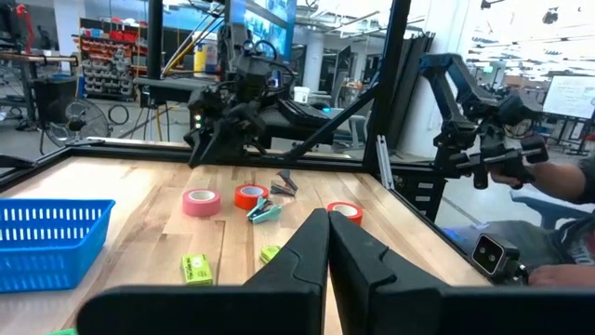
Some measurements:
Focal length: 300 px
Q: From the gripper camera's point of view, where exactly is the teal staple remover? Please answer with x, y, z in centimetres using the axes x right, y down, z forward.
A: (-5.9, 7.2, 51.3)
